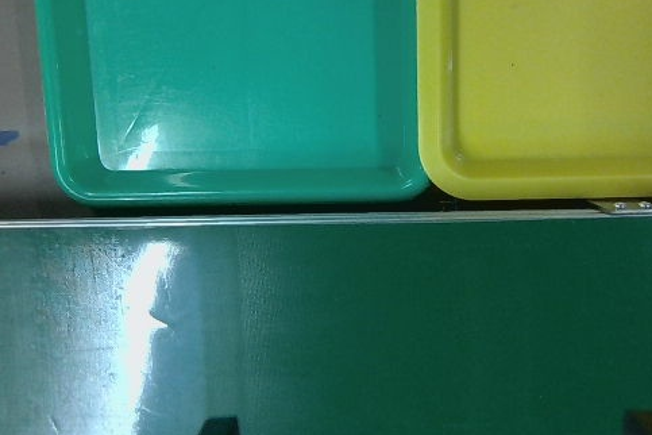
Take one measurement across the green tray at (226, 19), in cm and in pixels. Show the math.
Real span ≈ 23.9 cm
Edges: (41, 41), (415, 37)
Apparent span = √((415 - 41)² + (41 - 37)²) = 374 px
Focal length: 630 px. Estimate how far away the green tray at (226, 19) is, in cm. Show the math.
Distance from the camera = focal length × real span / apparent span = 630 × 23.9 / 374 = 40.3 cm
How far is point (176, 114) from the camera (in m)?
0.43
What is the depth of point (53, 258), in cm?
37.4
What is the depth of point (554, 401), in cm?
38.6
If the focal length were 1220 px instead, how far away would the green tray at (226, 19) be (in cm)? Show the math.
Distance from the camera = focal length × real span / apparent span = 1220 × 23.9 / 374 = 78.0 cm
